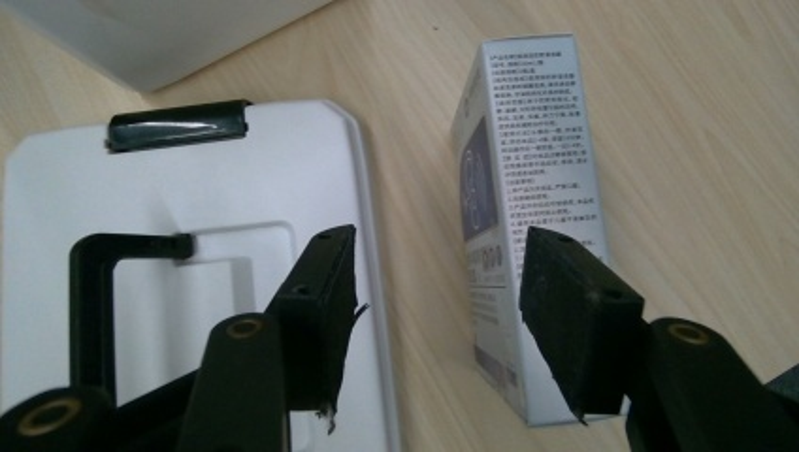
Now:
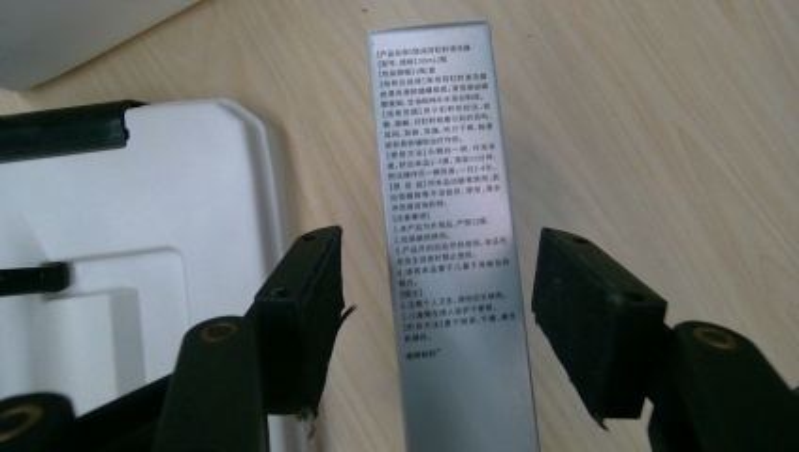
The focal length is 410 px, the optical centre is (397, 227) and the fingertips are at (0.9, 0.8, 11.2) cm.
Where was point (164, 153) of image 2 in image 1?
[278, 143]
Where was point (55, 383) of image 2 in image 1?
[185, 335]
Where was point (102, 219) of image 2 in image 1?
[224, 197]
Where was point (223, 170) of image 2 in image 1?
[328, 158]
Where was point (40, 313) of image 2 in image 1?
[173, 276]
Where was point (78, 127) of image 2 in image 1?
[205, 120]
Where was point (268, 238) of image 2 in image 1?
[364, 217]
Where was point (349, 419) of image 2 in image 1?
[426, 378]
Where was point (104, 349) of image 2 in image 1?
[226, 307]
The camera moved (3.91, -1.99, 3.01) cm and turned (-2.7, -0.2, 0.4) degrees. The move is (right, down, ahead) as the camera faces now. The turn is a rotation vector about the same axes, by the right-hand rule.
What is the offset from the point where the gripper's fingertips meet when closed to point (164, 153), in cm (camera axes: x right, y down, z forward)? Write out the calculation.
Same point in image 1: (278, 143)
Lens distortion: small
With the camera's turn undone = (278, 143) rotated by (2.7, 0.2, -0.4) degrees = (278, 124)
Parallax in x = 278 - 164 = 114 px
Pixels from centre = 278 - 397 = -119 px
Depth = (focal length * move right - pixels from centre * move ahead) / parallax = (410 * 3.91 - (-119) * 3.01) / 114 = (1603.1 - (-358.19)) / 114 = 1961.29 / 114 = 17.2 cm
Right of the camera = (x - centre x) * depth / focal length = (164 - 397) * 17.2 / 410 = -9.8 cm
Down from the camera = (y - centre y) * depth / focal length = (153 - 227) * 17.2 / 410 = -3.1 cm
Offset = (right, down, depth) - fingertips = (-9.8, -3.1, 17.2) - (0.9, 0.8, 11.2) = (-10.7, -3.9, 6.0) cm
Between the fingers? no
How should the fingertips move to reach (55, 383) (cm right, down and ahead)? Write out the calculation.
Same point in image 1: (185, 335)
Lens distortion: small
With the camera's turn undone = (185, 335) rotated by (2.7, 0.2, -0.4) degrees = (190, 316)
Parallax in x = 190 - 55 = 135 px
Pixels from centre = 190 - 397 = -207 px
Depth = (focal length * move right - pixels from centre * move ahead) / parallax = (410 * 3.91 - (-207) * 3.01) / 135 = (1603.1 - (-623.07)) / 135 = 2226.17 / 135 = 16.5 cm
Right of the camera = (x - centre x) * depth / focal length = (55 - 397) * 16.5 / 410 = -13.8 cm
Down from the camera = (y - centre y) * depth / focal length = (383 - 227) * 16.5 / 410 = 6.3 cm
Offset = (right, down, depth) - fingertips = (-13.8, 6.3, 16.5) - (0.9, 0.8, 11.2) = (-14.7, 5.5, 5.3) cm
Between the fingers? no
